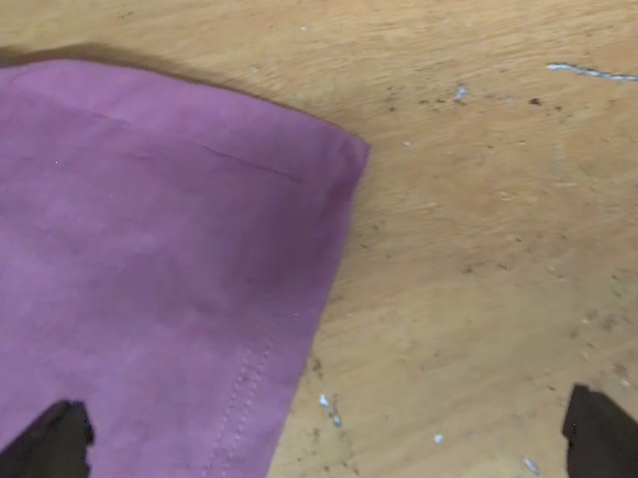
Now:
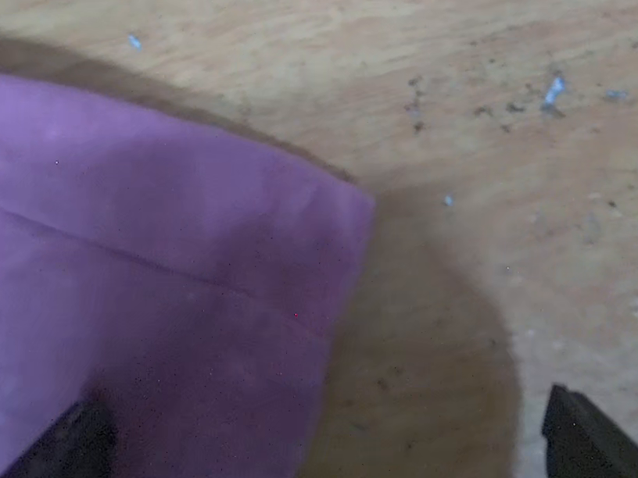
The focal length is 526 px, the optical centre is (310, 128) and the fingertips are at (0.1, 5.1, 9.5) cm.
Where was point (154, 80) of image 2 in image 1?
[263, 87]
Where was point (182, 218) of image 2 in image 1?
[282, 150]
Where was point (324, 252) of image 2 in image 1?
[349, 167]
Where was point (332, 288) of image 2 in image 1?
[352, 182]
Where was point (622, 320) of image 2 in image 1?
[496, 202]
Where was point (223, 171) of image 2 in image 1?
[301, 130]
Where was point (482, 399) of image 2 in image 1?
[424, 236]
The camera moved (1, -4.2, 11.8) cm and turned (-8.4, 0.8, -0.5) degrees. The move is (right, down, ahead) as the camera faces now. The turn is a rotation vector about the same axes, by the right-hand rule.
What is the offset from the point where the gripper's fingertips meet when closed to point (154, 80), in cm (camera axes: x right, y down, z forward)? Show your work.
Same point in image 1: (263, 87)
Lens distortion: small
Without the rotation = (263, 87) rotated by (8.4, -0.8, 0.5) degrees = (255, 7)
Parallax in x = 255 - 154 = 101 px
Pixels from centre = 255 - 310 = -55 px
Depth = (focal length · move right - pixels from centre · move ahead) / parallax = (526 · 1 - (-55) · 11.8) / 101 = (526 - (-649)) / 101 = 1175 / 101 = 11.6 cm
Right of the camera = (x - centre x) · depth / focal length = (154 - 310) · 11.6 / 526 = -3.4 cm
Down from the camera = (y - centre y) · depth / focal length = (80 - 128) · 11.6 / 526 = -1.1 cm
Offset = (right, down, depth) - fingertips = (-3.4, -1.1, 11.6) - (0.1, 5.1, 9.5) = (-3.5, -6.2, 2.1) cm
Is that point where the fingertips would close? no
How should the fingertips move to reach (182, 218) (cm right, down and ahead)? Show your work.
Same point in image 1: (282, 150)
Lens distortion: small
Without the rotation = (282, 150) rotated by (8.4, -0.8, 0.5) degrees = (275, 72)
Parallax in y = 72 - 218 = -146 px
Pixels from centre = 72 - 128 = -56 px
Depth = (focal length · move down - pixels from centre · move ahead) / parallax = (526 · (-4.2) - (-56) · 11.8) / (-146) = (-2209.2 - (-660.8)) / (-146) = -1548.4 / (-146) = 10.6 cm
Right of the camera = (x - centre x) · depth / focal length = (182 - 310) · 10.6 / 526 = -2.6 cm
Down from the camera = (y - centre y) · depth / focal length = (218 - 128) · 10.6 / 526 = 1.8 cm
Offset = (right, down, depth) - fingertips = (-2.6, 1.8, 10.6) - (0.1, 5.1, 9.5) = (-2.7, -3.3, 1.1) cm
Is that point where the fingertips would close? no
